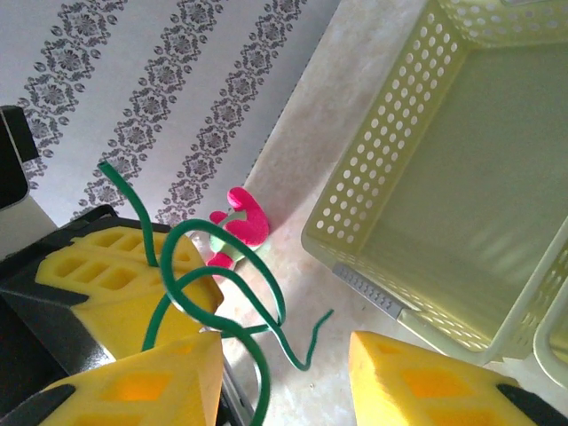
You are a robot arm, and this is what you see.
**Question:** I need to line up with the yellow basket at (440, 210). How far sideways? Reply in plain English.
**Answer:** Laterally, the yellow basket at (440, 210) lies away from the gripper tips by 6.1 in to the right.

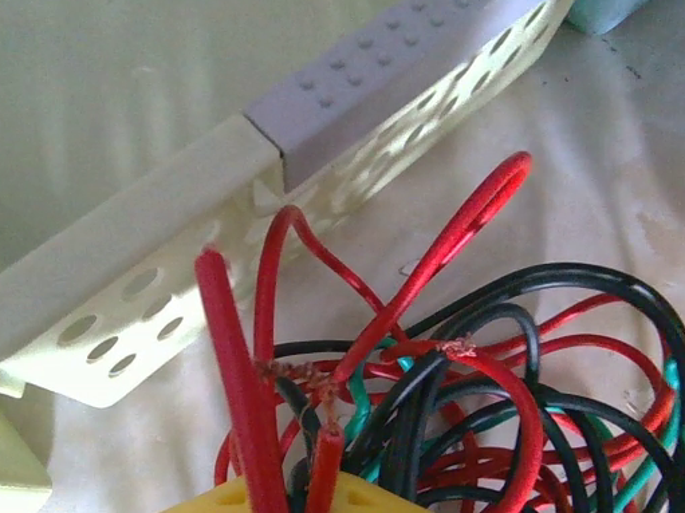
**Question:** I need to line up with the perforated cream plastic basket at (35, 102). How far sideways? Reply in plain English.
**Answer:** Laterally, the perforated cream plastic basket at (35, 102) lies away from the gripper tips by 3.6 in to the left.

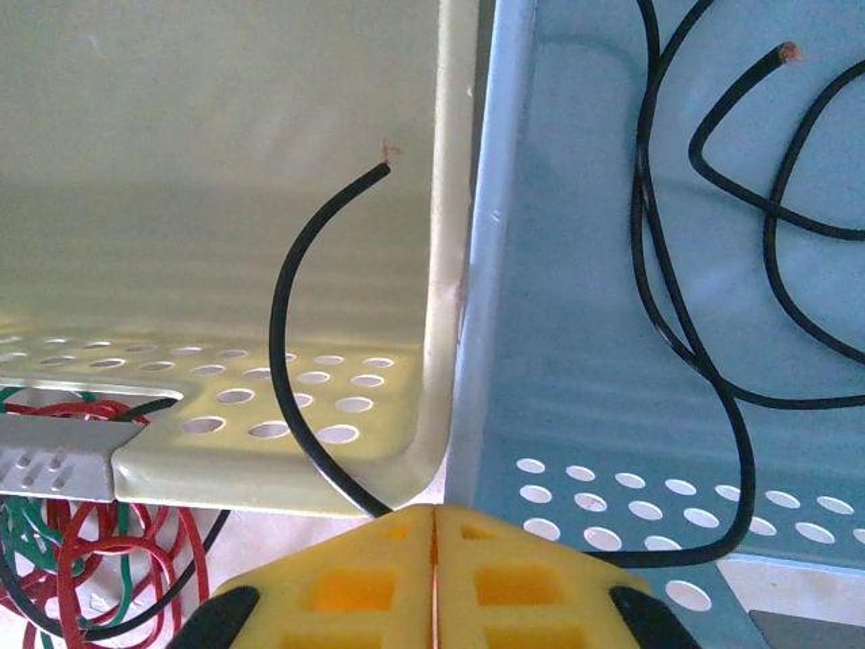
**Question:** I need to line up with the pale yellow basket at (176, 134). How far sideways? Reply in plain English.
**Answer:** Laterally, the pale yellow basket at (176, 134) lies away from the gripper tips by 3.2 in to the left.

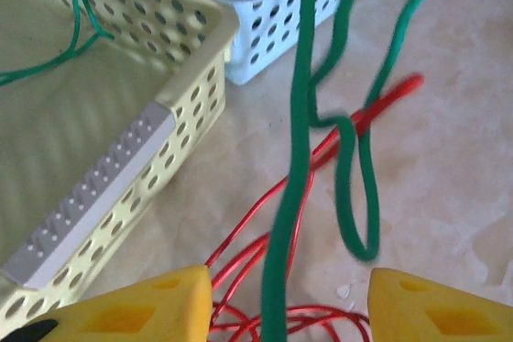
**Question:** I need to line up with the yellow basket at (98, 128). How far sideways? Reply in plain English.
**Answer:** Laterally, the yellow basket at (98, 128) lies away from the gripper tips by 4.8 in to the left.

